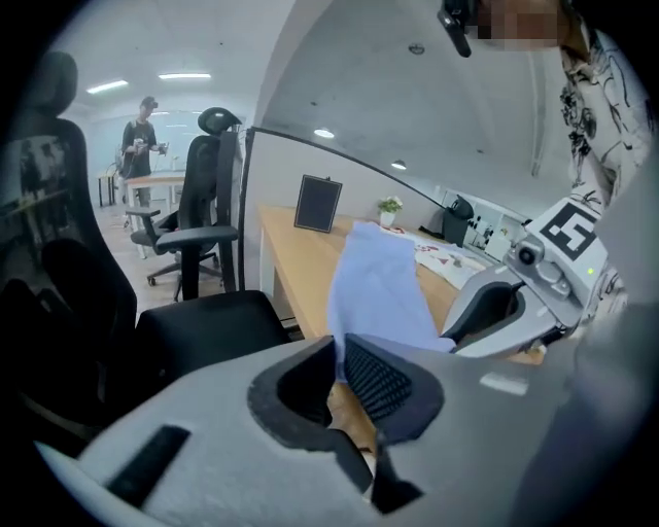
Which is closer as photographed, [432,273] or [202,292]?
[432,273]

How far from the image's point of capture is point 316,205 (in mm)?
329

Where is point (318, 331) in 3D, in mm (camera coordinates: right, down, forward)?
(-13, 61, 124)

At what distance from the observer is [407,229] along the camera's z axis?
87.1cm

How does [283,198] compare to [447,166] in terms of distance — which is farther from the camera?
[447,166]

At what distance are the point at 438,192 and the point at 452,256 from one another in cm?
612.8

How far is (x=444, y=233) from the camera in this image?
3.545ft

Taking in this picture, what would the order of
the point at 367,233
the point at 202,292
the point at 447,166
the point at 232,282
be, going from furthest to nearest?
the point at 447,166
the point at 202,292
the point at 232,282
the point at 367,233

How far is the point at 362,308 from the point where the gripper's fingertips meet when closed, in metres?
0.049

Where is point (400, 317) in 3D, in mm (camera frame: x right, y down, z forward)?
(70, 61, 154)

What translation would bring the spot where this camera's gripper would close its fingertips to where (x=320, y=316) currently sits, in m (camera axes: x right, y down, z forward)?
(-0.021, -0.001, 0.029)

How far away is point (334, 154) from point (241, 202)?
382mm

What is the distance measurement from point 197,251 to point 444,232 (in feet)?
4.855

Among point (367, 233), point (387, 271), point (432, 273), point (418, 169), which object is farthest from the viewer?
point (418, 169)

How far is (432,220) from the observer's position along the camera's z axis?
1147mm

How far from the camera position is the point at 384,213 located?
723 mm

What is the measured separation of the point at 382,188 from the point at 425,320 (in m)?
0.728

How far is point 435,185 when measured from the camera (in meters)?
4.864

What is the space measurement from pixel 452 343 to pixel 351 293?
0.115 m

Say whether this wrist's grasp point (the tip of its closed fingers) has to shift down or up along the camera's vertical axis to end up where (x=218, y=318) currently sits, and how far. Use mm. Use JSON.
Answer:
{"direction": "down", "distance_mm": 126}

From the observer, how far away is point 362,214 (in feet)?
2.472

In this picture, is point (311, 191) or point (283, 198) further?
point (283, 198)

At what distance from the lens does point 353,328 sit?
5.28 inches

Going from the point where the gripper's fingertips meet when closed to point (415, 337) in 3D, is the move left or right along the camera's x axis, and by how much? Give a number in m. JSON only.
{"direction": "right", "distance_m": 0.074}

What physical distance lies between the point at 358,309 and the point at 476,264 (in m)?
0.701

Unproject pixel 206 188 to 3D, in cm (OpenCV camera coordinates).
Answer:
(-61.0, -34.2, 57.8)

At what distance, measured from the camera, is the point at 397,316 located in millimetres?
154
